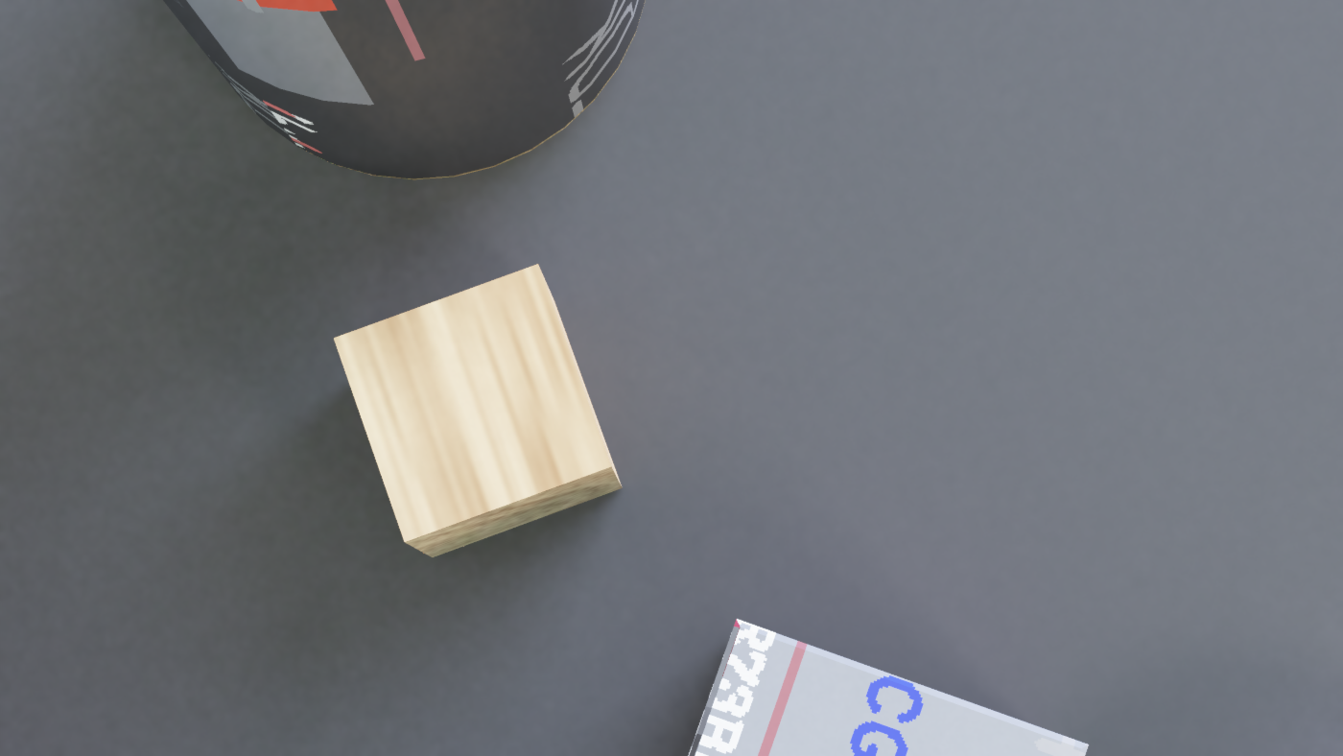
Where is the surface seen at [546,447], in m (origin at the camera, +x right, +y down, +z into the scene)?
(-0.016, 0.009, 0.314)

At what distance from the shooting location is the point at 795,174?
34.8cm

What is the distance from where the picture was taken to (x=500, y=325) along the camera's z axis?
31.7 cm

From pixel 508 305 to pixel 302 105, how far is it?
0.121 feet

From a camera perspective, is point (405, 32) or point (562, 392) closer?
point (405, 32)

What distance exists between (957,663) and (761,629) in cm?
4.7

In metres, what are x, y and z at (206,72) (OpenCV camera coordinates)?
(-0.067, -0.044, 0.352)

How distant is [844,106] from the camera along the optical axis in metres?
0.349

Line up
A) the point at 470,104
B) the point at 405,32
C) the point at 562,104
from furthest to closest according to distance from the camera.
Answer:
the point at 562,104
the point at 470,104
the point at 405,32

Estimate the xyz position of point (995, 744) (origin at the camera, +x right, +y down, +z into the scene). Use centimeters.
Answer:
(4.0, 4.5, 29.7)

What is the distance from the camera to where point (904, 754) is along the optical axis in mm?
297

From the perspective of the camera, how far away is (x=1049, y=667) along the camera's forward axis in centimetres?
33.7

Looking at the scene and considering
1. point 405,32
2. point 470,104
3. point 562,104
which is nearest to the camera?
point 405,32

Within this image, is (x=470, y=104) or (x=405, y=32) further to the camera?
(x=470, y=104)

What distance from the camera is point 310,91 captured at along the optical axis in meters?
0.300

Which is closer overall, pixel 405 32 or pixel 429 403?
pixel 405 32

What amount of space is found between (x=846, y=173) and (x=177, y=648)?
0.116 metres

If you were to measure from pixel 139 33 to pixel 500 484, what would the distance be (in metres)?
0.093

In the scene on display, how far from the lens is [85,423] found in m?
0.345

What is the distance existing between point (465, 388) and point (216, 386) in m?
0.048

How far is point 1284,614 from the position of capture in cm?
33.7

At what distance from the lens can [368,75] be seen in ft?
0.952
